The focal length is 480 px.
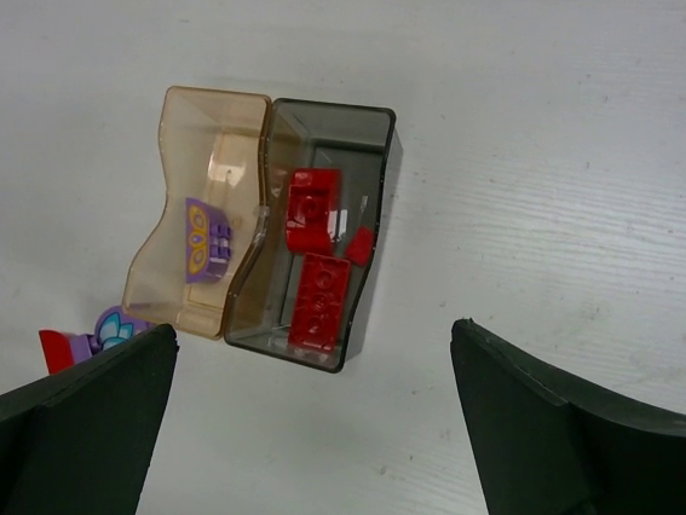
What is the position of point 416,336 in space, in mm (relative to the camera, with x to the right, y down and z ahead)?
(51, 55, 331)

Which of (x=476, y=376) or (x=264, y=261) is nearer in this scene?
(x=476, y=376)

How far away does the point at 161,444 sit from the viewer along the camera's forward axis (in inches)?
14.76

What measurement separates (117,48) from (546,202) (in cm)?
37.6

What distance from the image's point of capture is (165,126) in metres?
0.324

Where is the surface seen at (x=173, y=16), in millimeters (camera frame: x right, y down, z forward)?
(-144, -205, 404)

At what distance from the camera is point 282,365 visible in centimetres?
35.4

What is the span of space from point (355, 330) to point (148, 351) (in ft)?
0.740

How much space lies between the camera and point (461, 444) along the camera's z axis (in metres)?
0.318

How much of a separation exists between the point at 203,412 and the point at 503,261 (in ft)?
0.823

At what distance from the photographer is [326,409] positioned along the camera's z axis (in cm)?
34.3

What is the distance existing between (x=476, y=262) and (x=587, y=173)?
90 millimetres

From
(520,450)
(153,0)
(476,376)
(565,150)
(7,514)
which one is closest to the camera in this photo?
(7,514)

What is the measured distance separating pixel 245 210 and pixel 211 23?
0.531ft

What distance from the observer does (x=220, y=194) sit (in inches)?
14.88

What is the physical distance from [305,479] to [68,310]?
0.252m

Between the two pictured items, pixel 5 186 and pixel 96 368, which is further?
pixel 5 186

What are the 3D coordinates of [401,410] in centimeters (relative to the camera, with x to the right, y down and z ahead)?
(4.0, 10.6, 32.9)

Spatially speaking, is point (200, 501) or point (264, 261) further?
point (200, 501)

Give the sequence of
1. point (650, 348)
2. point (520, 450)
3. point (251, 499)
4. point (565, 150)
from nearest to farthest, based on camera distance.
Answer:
1. point (520, 450)
2. point (650, 348)
3. point (565, 150)
4. point (251, 499)

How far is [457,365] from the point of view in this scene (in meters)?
0.142

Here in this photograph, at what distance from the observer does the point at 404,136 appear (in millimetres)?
345

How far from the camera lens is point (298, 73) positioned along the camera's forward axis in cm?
37.0
